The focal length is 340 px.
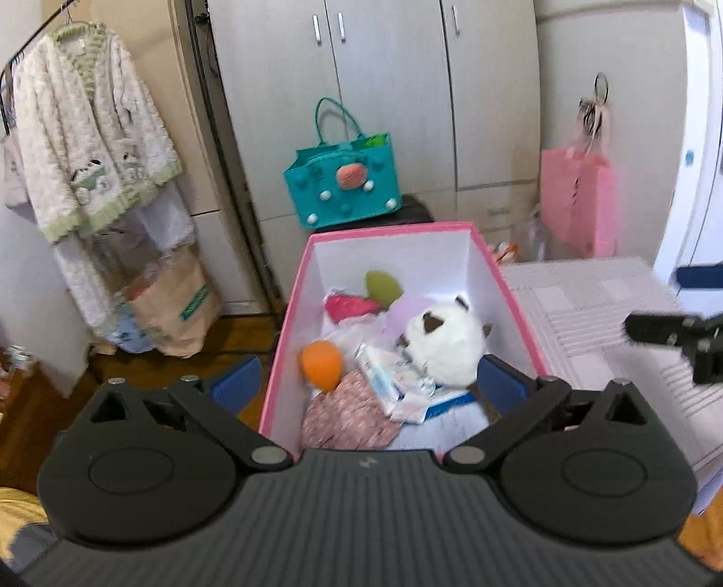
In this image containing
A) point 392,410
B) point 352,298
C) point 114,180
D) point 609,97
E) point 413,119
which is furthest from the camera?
point 413,119

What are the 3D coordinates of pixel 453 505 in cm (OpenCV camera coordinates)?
(1.5, 3.8, 4.6)

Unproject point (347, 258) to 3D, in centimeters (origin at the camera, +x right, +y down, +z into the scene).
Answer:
(-2.3, -2.6, 43.2)

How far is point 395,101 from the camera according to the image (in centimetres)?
95.0

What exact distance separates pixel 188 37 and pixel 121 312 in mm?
1036

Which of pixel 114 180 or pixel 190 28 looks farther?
pixel 114 180

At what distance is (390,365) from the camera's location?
0.31 meters

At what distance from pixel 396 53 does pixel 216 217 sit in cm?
89.2

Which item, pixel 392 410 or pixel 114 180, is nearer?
pixel 392 410

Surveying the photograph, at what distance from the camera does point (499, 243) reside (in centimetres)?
129.5

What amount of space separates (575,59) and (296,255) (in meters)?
1.19

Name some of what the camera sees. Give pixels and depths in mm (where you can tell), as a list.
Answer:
- white-and-brown plush toy (445, 348): 297 mm
- storage box (289, 316): 301 mm
- teal felt bag (344, 185): 867 mm
- cream cardigan (91, 149): 651 mm
- orange ball (322, 365): 310 mm
- lilac cushion (405, 312)

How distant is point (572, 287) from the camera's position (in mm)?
444

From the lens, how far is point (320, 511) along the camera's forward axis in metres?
0.04

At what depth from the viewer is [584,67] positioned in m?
0.68

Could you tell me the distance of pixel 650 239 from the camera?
0.59 metres

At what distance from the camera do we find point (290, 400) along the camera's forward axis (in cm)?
27.0

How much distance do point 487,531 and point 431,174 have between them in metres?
1.15
